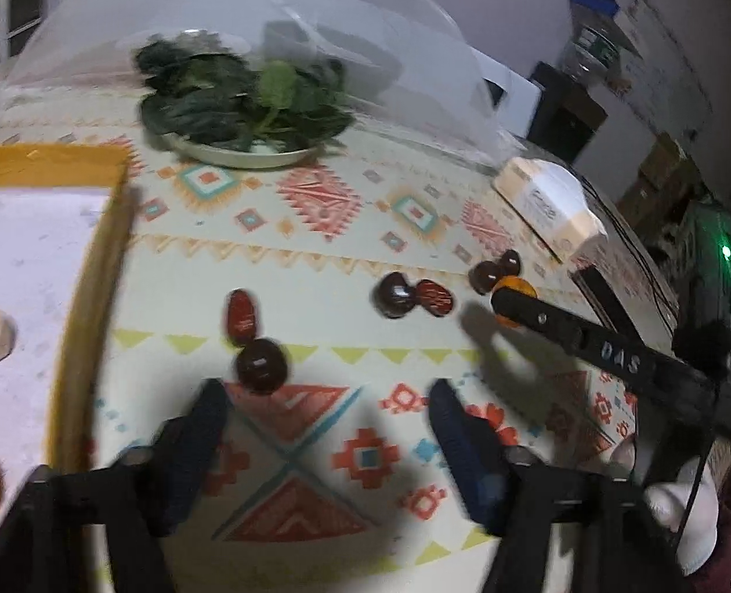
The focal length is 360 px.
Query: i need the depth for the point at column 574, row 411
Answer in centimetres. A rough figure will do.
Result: Its depth is about 25 centimetres.
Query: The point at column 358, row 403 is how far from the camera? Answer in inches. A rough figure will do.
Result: Looks like 7 inches.
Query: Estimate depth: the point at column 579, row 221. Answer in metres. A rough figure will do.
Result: It's 0.36 metres away.
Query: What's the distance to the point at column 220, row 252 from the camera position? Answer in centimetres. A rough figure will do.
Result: Roughly 21 centimetres from the viewpoint.
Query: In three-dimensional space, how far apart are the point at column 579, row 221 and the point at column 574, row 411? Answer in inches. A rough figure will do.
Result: Looks like 9 inches.
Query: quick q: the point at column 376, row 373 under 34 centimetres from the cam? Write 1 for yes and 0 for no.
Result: 1
